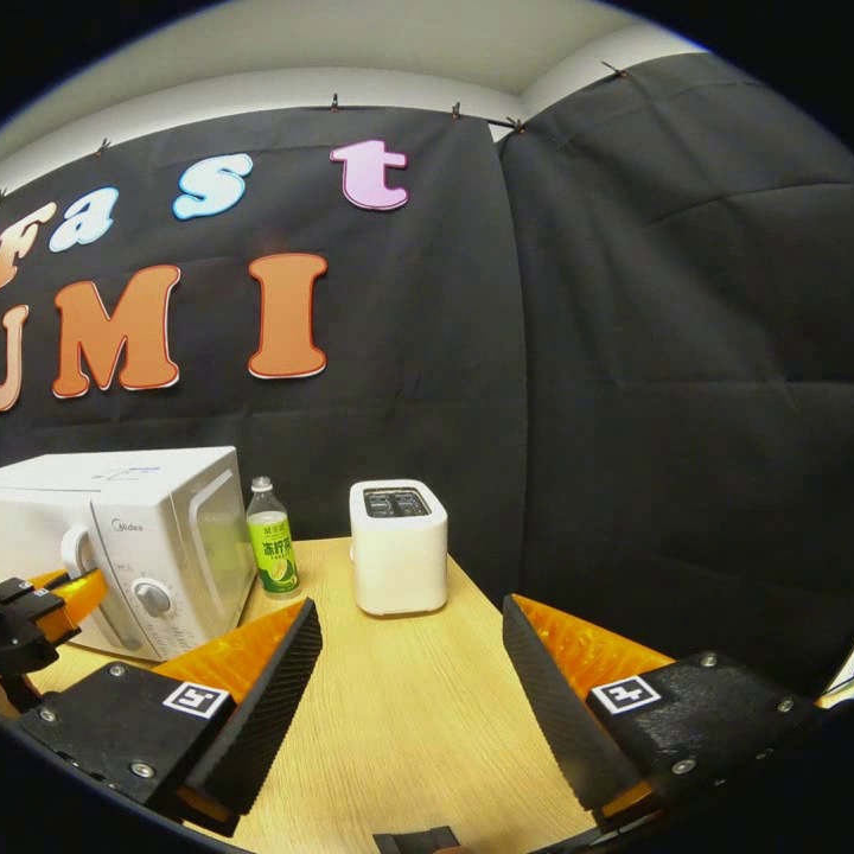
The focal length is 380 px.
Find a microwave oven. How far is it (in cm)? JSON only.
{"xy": [121, 534], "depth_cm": 26.9}
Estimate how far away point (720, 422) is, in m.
0.475
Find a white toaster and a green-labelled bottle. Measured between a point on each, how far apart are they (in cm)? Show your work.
White toaster: pixel (397, 547), depth ≈ 44.7 cm
Green-labelled bottle: pixel (271, 540), depth ≈ 50.1 cm
Gap in the image plane ≈ 18.4 cm
Depth gap = 50.1 - 44.7 = 5.4 cm
Distance = √(gap in the image plane² + depth gap²) = √(18.4² + 5.4²) = 19.2 cm
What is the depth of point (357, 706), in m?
0.280
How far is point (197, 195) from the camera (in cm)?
63.4
